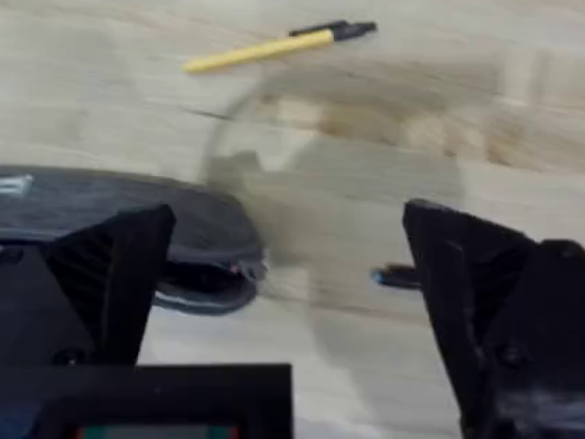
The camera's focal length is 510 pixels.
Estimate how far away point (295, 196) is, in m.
0.39
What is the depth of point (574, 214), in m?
0.40
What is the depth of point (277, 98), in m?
0.39
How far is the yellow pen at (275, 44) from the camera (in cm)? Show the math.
Physical size ≈ 14.4 cm
Edges: (184, 64), (375, 23)
Size in pixels = √((375 - 184)² + (64 - 23)²) = 195 px
Depth = focal length · physical size / size in pixels = 510 · 14.4 / 195 = 37.7 cm
